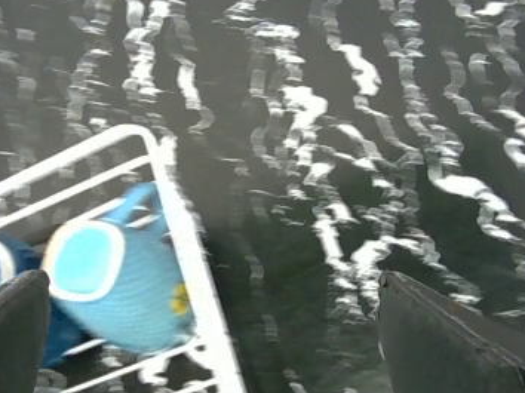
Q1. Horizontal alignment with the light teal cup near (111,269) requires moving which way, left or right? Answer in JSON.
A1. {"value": "left"}

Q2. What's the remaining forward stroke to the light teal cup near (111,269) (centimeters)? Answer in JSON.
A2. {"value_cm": 11.3}

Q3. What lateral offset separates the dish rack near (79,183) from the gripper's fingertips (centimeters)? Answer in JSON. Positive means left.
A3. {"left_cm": 12.0}

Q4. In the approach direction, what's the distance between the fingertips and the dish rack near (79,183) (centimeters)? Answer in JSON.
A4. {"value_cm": 28.0}

